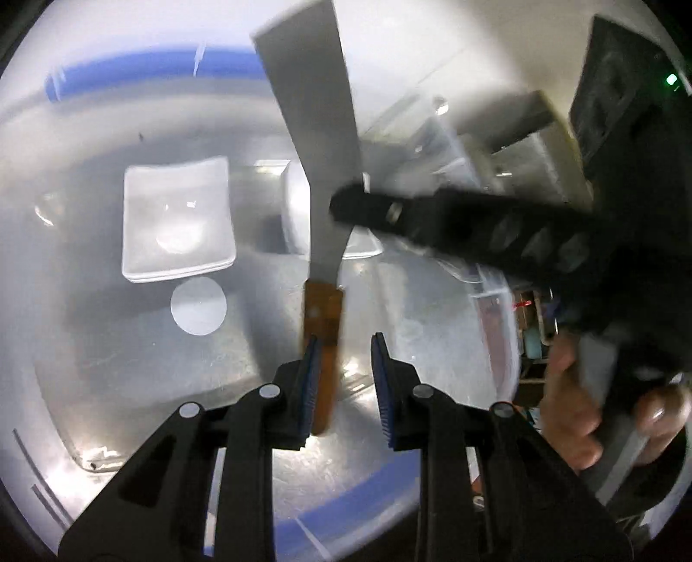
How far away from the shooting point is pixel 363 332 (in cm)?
28.8

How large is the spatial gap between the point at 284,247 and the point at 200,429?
20.8 centimetres

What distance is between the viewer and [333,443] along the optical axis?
239 millimetres

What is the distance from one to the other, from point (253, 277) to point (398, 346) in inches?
7.36

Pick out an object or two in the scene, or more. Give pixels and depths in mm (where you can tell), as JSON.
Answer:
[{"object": "round white disc", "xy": [199, 304], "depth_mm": 203}, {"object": "open clear plastic bin", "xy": [86, 432]}, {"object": "scraper", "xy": [318, 173]}]

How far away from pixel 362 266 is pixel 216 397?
20.5cm

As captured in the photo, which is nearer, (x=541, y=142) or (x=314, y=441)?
(x=314, y=441)

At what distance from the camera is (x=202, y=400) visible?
7.34 inches

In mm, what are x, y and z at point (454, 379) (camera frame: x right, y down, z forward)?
(165, 147, 357)

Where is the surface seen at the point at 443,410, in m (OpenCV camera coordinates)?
(0.029, 0.038, 0.069)

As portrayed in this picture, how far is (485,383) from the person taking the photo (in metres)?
0.401

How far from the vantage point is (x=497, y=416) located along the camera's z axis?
6.3 cm

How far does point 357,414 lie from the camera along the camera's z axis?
0.859ft

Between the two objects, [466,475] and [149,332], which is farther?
[149,332]

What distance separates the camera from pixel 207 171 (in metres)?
0.180

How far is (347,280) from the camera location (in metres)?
0.287

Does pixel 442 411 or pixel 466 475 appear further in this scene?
pixel 442 411

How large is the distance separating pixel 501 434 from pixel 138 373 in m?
0.239
